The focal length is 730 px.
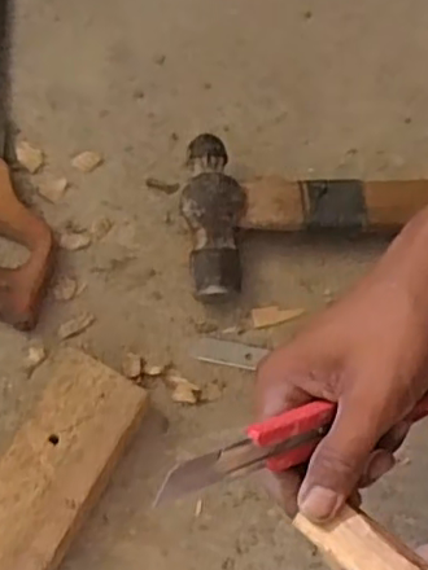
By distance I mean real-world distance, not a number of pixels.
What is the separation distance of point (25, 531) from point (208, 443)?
0.427 feet

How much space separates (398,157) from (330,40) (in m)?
0.110

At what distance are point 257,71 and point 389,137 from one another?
4.41 inches

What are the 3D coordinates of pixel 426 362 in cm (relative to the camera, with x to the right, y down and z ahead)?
(9.0, 3.4, 31.4)

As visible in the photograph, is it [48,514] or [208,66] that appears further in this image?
[208,66]

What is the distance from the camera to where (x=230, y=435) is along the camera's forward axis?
47.4cm

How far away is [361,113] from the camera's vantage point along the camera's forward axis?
587 mm

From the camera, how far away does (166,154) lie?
56.5 centimetres

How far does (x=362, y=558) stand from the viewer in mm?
309

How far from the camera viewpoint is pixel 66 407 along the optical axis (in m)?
0.439

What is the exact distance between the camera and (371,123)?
1.917 feet

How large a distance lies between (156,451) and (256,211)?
17.4 centimetres

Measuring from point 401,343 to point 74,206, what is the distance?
0.302 meters

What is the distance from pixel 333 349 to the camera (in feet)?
1.066

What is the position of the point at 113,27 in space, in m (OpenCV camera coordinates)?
(-0.078, -0.193, 0.605)

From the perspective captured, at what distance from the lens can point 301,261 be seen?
20.97 inches

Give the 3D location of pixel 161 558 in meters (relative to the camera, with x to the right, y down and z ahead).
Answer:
(-0.033, 0.173, 0.440)

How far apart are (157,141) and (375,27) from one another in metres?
0.196

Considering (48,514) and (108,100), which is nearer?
(48,514)

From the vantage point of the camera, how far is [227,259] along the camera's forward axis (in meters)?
0.491
